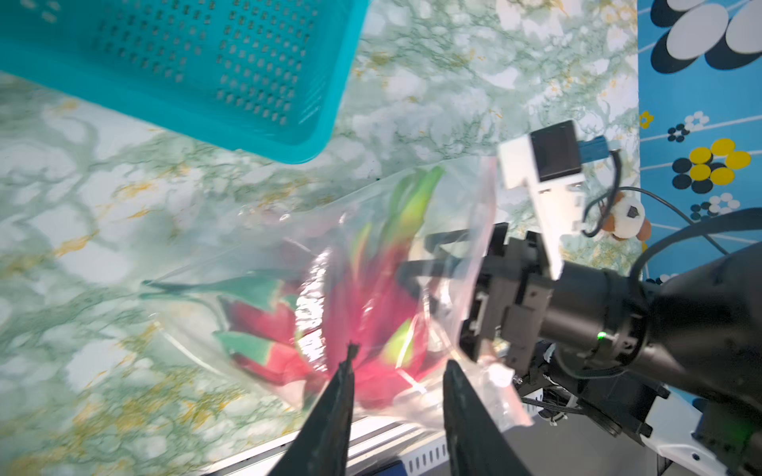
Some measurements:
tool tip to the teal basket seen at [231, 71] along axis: 0.255 m
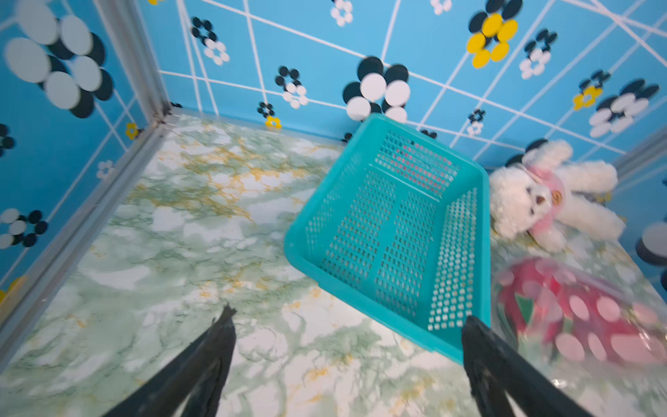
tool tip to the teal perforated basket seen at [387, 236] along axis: 0.303 m
